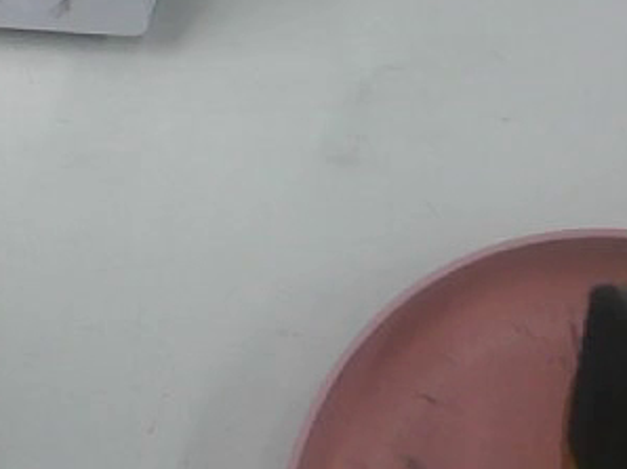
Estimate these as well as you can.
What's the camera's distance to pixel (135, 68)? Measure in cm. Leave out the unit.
43.3
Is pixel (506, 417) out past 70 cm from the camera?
No.
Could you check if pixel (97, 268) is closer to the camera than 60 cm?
Yes.
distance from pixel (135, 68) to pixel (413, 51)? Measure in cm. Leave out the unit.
11.7
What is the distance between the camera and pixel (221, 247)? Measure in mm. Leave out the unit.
386
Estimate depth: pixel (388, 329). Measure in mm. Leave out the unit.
340
